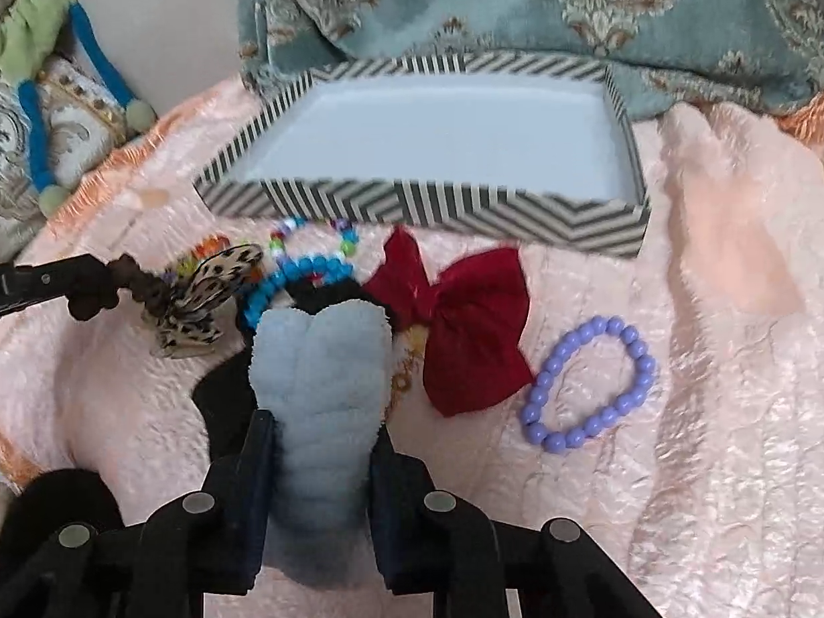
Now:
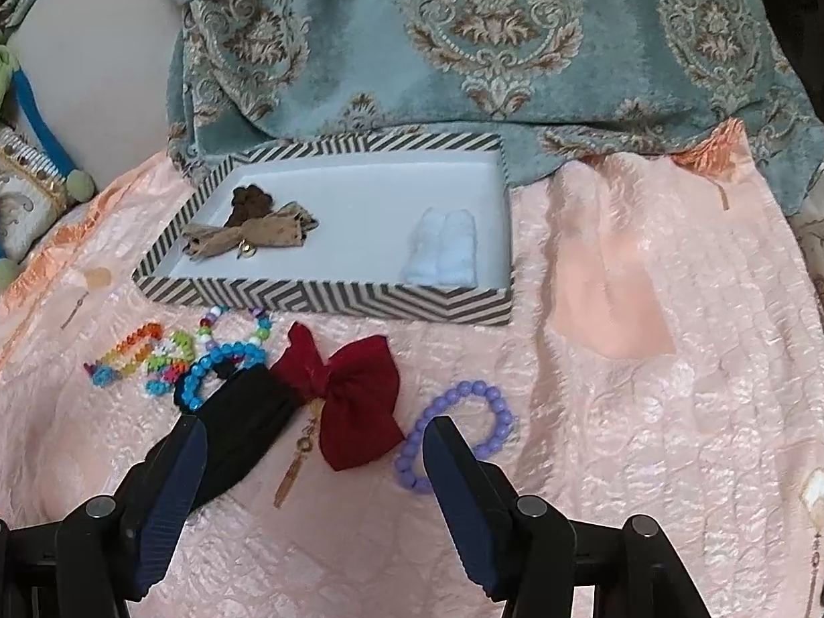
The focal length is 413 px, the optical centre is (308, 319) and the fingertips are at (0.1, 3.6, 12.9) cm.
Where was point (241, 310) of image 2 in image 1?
[321, 222]
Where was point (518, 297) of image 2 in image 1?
[649, 227]
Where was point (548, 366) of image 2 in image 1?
[687, 309]
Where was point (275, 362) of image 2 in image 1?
[366, 281]
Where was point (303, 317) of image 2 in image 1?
[401, 226]
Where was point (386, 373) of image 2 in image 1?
[514, 293]
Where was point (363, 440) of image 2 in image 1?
[483, 379]
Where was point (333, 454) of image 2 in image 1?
[443, 395]
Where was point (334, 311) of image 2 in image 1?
[436, 224]
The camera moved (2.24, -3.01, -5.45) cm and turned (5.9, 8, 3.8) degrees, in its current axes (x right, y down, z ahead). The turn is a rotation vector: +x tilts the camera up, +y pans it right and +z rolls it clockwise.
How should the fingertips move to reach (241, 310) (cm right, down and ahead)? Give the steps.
Same point in image 1: (321, 222)
Lens distortion: small
With the camera's turn undone = (321, 222) rotated by (-5.9, -8, -3.8) degrees = (258, 267)
Disparity in y = 267 - 310 = -43 px
Pixels from centre = 267 - 319 = -52 px
Depth = (focal length * move down - pixels from centre * move ahead) / disparity = (413 * (-3.01) - (-52) * (-5.45)) / (-43) = (-1243.13 - 283.4) / (-43) = -1526.53 / (-43) = 35.5 cm
Right of the camera = (x - centre x) * depth / focal length = (241 - 308) * 35.5 / 413 = -5.8 cm
Down from the camera = (y - centre y) * depth / focal length = (310 - 319) * 35.5 / 413 = -0.8 cm
From the fingertips = (right, down, depth) - fingertips = (-5.8, -0.8, 35.5) - (0.1, 3.6, 12.9) = (-5.9, -4.4, 22.6) cm
Between the fingers? no
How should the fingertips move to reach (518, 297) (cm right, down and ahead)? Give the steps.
Same point in image 1: (649, 227)
Lens distortion: too large to triangulate
Depth by eye: about 27.7 cm
Right of the camera: about 15.5 cm
Down from the camera: about -1.6 cm
From the fingertips = (right, down, depth) - fingertips = (15.5, -1.6, 27.7) - (0.1, 3.6, 12.9) = (15.4, -5.2, 14.8) cm
Between the fingers? no
